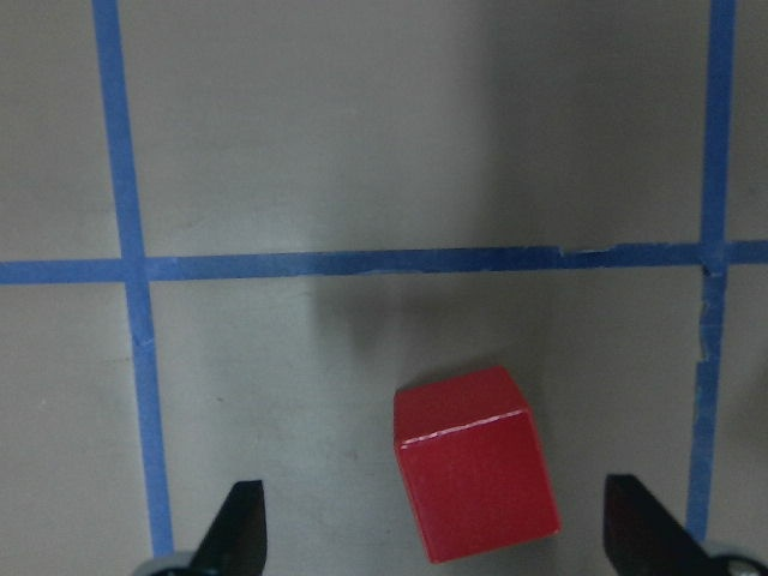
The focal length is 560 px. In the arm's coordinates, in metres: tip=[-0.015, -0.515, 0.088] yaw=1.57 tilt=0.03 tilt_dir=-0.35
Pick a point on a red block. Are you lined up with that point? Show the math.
Red block: at (475, 480)
Spot straight below the gripper: (425, 445)
Gap right in the image: about 0.017 m
Gap up in the image: about -0.013 m
Image right, in the arm's axes = (cos(yaw), sin(yaw)) = (cos(1.57), sin(1.57)) = (0.001, 1.000)
Image up, in the arm's axes = (-sin(yaw), cos(yaw)) = (-1.000, 0.001)
Move = gap right * image right + gap up * image up = 0.017 * (0.001, 1.000) + (-0.013) * (-1.000, 0.001) = (0.013, 0.017) m
Target = tip + move = (-0.015, -0.515) + (0.013, 0.017) = (-0.002, -0.498) m
Distance to move = sqrt(0.013^2 + 0.017^2) = 0.021 m
Lined up (within 0.02 m)? 0.021 >= 0.02, so no
